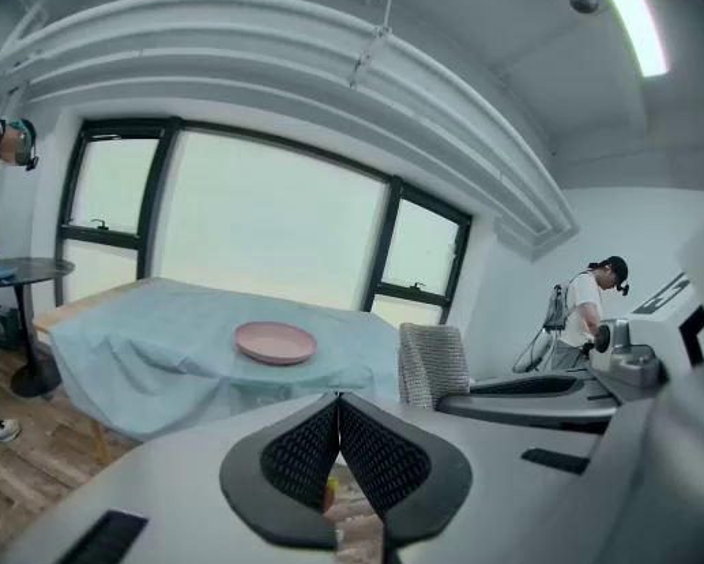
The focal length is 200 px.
Depth of the surface at (428, 179) from the viewer in m? Number only.
Answer:
1.39
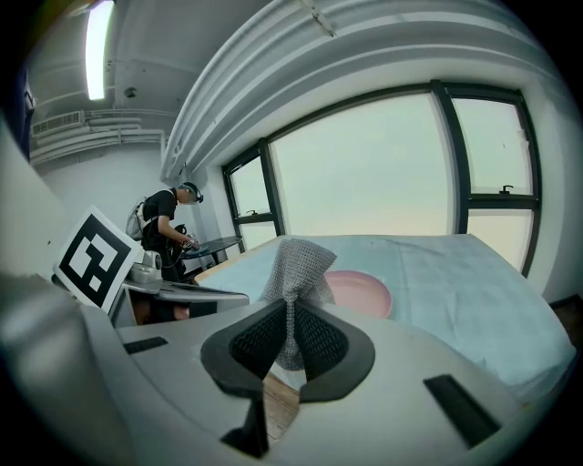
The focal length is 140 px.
Depth of the surface at (257, 155) from the viewer in m? Number only.
Answer:
1.49
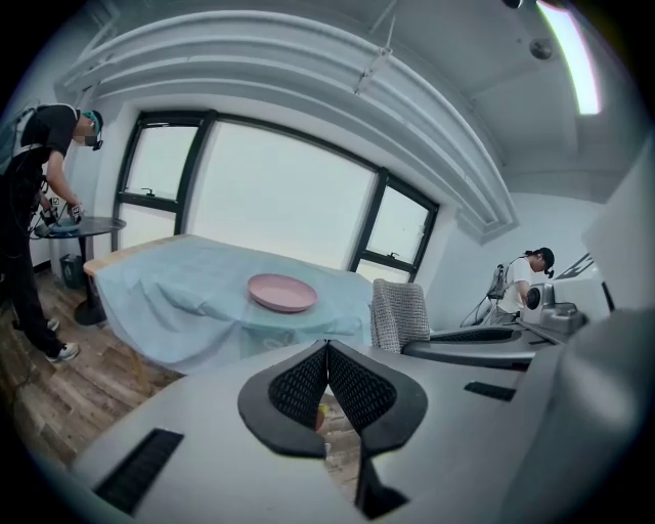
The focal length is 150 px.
Depth of the surface at (237, 295) from the viewer in m? Number only.
Answer:
0.43
